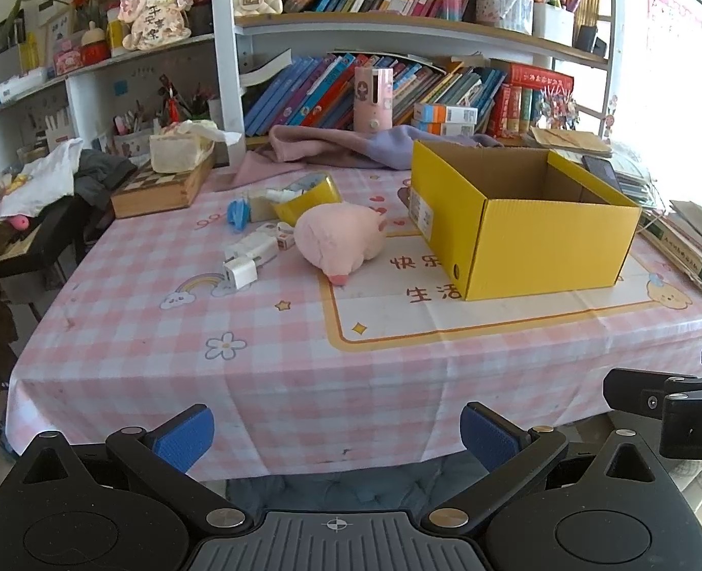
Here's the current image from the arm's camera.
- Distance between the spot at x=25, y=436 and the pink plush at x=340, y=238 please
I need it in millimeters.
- approx 449 mm
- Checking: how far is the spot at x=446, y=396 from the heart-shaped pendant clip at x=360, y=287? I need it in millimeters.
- I don't see a heart-shaped pendant clip.
